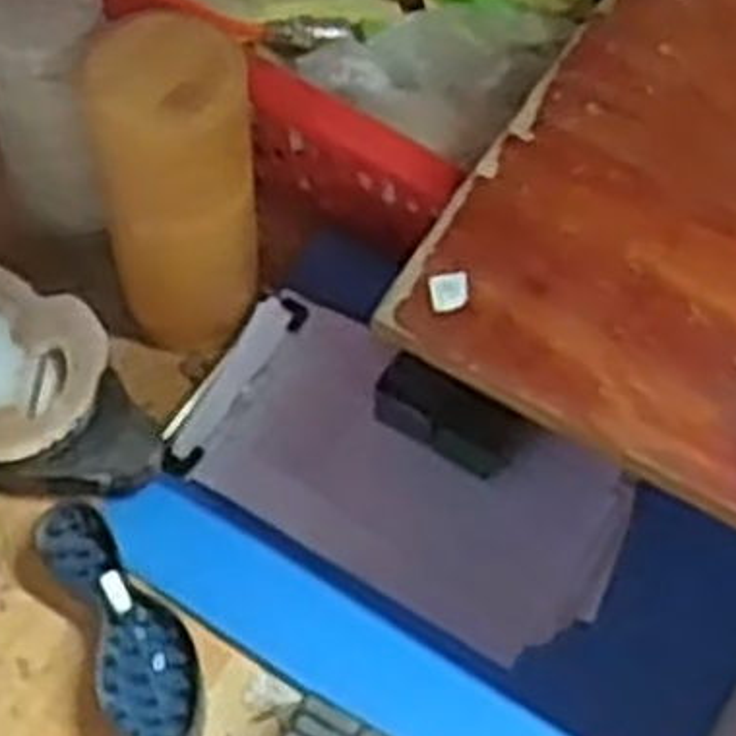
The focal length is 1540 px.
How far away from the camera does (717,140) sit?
2.222 ft

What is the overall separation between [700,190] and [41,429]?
349 millimetres

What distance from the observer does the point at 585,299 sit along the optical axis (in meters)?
0.64

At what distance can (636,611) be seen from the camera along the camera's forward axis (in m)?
0.78

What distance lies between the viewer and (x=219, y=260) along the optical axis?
80.4 centimetres

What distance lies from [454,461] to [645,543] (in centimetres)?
10.6

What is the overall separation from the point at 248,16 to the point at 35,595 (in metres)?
0.34

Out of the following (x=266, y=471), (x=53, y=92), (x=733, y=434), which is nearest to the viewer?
(x=733, y=434)

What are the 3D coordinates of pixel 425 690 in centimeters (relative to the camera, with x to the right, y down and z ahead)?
(2.8, 15.8, 77.0)

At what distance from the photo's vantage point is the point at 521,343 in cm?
62.7

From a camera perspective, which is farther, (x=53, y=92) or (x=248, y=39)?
(x=248, y=39)

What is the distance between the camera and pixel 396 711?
76.8 cm

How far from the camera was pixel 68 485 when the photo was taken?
2.633 ft

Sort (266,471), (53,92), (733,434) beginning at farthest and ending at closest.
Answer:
(266,471), (53,92), (733,434)

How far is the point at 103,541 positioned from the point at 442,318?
24.0 centimetres

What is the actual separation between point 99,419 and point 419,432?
0.550 ft

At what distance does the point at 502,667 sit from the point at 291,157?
302mm

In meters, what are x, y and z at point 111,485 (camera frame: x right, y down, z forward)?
(-0.133, 0.060, 0.802)

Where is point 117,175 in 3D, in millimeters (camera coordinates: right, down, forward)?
(-122, -93, 741)

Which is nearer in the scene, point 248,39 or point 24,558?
point 24,558

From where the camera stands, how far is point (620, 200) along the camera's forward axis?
0.66 meters

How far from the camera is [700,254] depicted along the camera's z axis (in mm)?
647

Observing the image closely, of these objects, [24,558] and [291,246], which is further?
[291,246]
